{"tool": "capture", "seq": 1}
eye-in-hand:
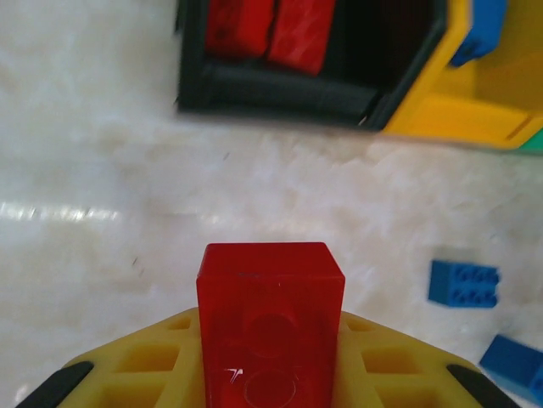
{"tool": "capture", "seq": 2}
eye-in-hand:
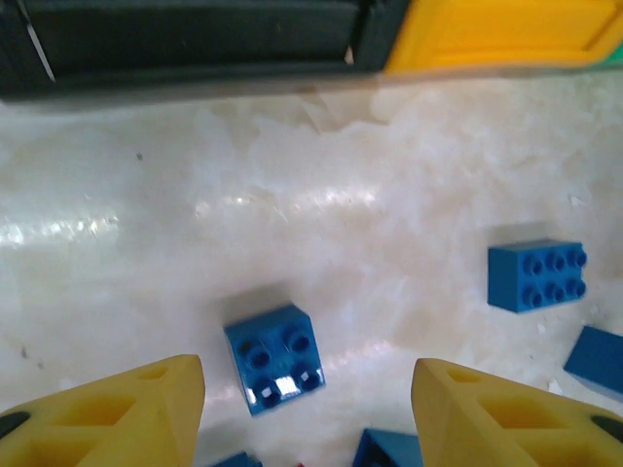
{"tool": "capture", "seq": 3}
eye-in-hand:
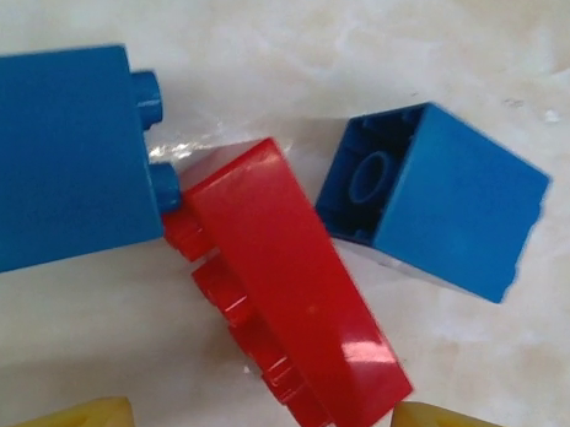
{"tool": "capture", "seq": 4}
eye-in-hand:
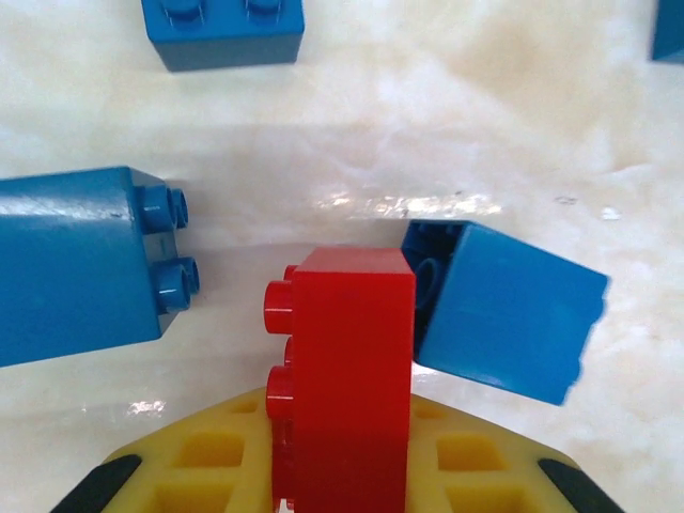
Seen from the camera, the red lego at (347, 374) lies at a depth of 2.4 inches.
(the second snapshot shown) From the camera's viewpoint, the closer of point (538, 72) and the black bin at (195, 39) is the black bin at (195, 39).
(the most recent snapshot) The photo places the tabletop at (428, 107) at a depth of 4.5 inches.
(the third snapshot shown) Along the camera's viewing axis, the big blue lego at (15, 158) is 2.8 inches out.
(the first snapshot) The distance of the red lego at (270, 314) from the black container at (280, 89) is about 5.0 inches.
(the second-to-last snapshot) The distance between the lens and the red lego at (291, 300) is 3.6 inches.
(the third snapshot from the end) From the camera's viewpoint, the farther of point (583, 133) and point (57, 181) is point (583, 133).
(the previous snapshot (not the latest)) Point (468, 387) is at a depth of 6.0 inches.
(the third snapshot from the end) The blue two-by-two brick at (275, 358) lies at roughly 5.7 inches from the camera.
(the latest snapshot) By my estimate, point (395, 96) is 4.4 inches from the camera.
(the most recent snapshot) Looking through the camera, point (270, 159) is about 4.2 inches away.
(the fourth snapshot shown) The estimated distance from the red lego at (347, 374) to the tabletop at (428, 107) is 3.2 inches.
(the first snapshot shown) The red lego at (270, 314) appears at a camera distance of 2.6 inches.
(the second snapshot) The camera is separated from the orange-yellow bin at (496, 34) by 5.7 inches.
